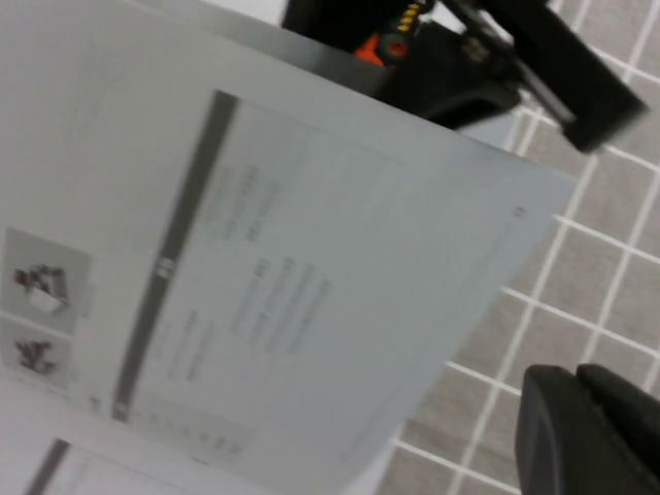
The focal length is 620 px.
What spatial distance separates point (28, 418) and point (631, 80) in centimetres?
38.0

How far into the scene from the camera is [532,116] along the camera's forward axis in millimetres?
367

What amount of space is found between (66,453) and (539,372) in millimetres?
260

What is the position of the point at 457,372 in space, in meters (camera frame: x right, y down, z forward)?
(0.072, 0.064, 0.341)

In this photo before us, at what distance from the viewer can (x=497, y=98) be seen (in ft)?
0.641

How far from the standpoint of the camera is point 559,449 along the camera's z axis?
8.3 cm

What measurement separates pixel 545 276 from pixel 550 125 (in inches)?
3.52

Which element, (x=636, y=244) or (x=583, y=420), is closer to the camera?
(x=583, y=420)

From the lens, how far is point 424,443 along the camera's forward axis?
0.334 meters

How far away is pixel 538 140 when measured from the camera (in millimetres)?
365

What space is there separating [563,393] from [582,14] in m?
0.347

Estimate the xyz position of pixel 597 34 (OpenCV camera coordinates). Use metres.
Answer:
(0.164, -0.133, 0.378)

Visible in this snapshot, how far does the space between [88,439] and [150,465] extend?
3.2cm

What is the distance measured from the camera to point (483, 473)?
0.336 meters

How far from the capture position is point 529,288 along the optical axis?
0.352 metres

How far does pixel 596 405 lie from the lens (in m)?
0.093

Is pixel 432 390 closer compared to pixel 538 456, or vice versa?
pixel 538 456

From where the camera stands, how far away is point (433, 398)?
1.107ft

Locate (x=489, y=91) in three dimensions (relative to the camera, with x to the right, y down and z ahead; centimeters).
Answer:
(5.0, -5.0, 19.1)

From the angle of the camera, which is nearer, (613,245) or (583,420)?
(583,420)
